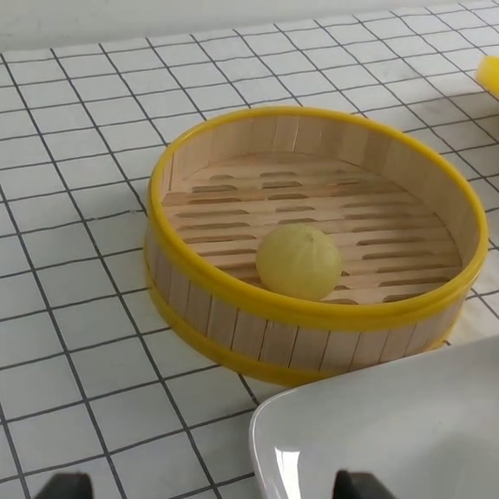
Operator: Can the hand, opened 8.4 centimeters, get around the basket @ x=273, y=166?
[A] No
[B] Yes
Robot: [A]
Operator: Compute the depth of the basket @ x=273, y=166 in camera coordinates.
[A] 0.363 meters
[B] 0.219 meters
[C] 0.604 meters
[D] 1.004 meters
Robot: [C]
